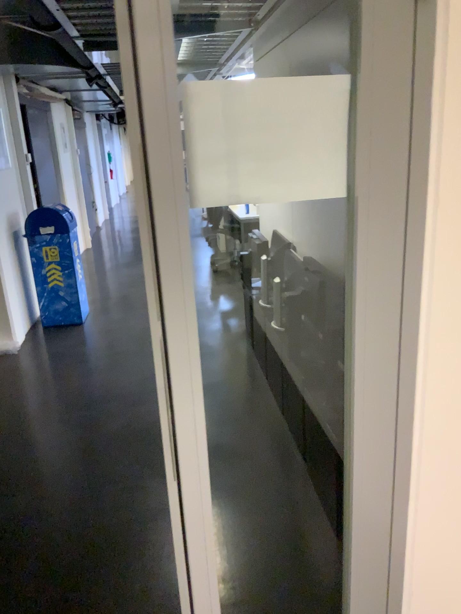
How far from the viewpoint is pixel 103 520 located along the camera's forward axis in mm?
2232

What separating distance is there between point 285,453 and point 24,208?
11.0ft

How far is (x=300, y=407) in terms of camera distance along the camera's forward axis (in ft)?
9.18

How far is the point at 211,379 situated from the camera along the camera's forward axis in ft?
11.5

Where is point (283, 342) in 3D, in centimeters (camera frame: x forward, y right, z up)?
(303, 32, -25)

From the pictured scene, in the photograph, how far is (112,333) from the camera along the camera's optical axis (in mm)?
4430

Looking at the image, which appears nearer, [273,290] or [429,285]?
[429,285]

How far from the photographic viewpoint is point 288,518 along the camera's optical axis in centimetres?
219

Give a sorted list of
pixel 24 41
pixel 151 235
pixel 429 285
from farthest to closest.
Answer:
1. pixel 24 41
2. pixel 429 285
3. pixel 151 235

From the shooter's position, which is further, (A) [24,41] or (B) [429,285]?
(A) [24,41]

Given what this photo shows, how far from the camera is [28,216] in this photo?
4543 mm

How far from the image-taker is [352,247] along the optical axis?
0.97 m

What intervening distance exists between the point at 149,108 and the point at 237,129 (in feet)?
0.54

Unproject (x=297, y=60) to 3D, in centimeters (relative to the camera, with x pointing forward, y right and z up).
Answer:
(280, 37, 131)

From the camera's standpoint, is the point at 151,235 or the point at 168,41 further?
the point at 151,235

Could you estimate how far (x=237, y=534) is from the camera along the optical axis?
2.12 m

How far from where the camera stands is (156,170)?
0.87 metres

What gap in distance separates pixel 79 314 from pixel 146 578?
312 centimetres

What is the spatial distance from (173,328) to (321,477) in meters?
1.71

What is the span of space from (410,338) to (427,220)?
237mm

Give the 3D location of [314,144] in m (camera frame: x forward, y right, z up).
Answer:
(0.95, 0.16, 0.29)

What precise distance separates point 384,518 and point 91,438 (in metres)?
2.04

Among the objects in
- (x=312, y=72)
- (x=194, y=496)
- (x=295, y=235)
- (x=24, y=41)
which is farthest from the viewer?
(x=24, y=41)
